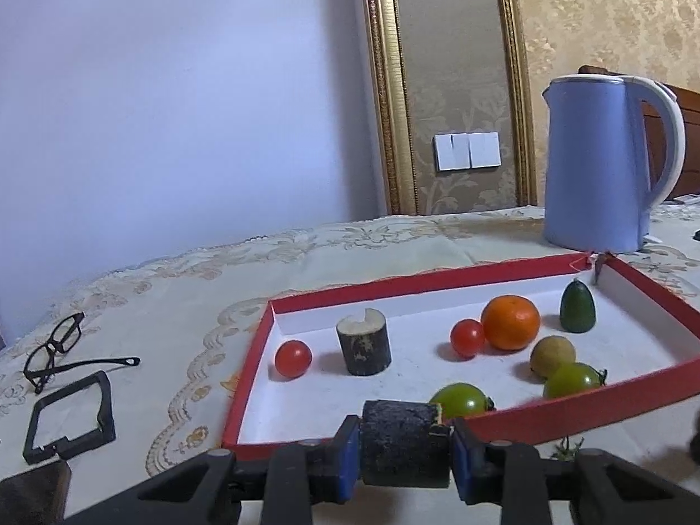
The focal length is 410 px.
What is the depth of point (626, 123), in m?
0.42
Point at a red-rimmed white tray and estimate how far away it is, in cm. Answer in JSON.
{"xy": [535, 415], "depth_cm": 19.2}
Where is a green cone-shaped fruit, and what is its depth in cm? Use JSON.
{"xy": [577, 306], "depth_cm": 30.4}
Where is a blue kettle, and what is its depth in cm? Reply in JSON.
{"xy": [608, 162], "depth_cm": 43.6}
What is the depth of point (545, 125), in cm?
101.8
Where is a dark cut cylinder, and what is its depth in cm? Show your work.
Position in the image: (363, 346)
Endpoints: (359, 318), (374, 374)
Size in the image = √((374 - 359)² + (374 - 318)²) = 58 px
Real size ≈ 4.0 cm
Distance from the camera = focal length · real size / size in the image = 410 · 4.0 / 58 = 28.3 cm
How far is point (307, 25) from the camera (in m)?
0.79
